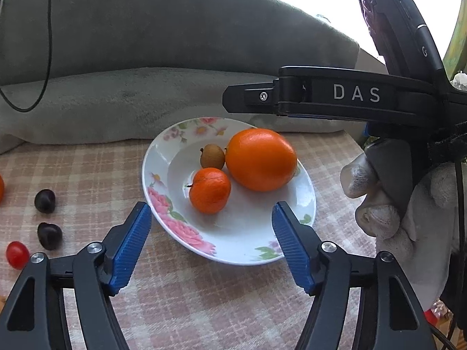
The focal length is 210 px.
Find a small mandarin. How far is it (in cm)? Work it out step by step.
Pixel: (210, 191)
Edge pixels: (201, 212), (218, 168)
Size in the image = sqrt((218 - 201)^2 + (212 - 168)^2) = 47 px
Physical size: about 4.2 cm
Depth = focal length * physical size / size in the image = 210 * 4.2 / 47 = 18.8 cm
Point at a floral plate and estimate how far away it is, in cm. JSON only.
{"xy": [233, 248], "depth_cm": 15.8}
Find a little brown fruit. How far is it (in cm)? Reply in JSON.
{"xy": [213, 156], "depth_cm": 22.1}
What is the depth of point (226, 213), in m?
0.20
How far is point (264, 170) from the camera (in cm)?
19.5
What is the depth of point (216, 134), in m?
0.26
